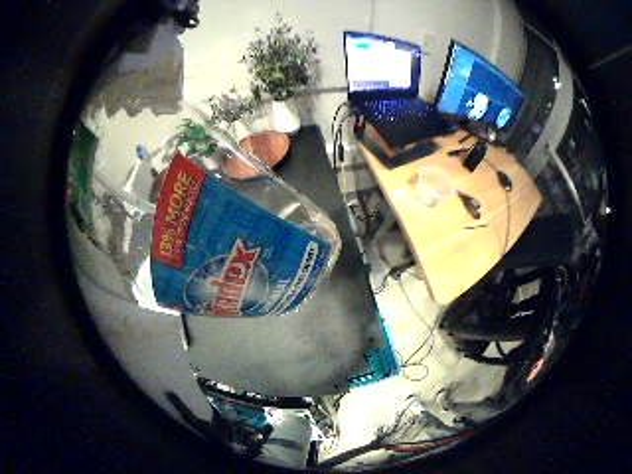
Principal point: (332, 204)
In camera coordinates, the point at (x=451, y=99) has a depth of 498 millimetres.
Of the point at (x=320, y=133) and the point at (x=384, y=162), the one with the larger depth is the point at (x=320, y=133).
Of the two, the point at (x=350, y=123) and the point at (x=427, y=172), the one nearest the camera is the point at (x=427, y=172).
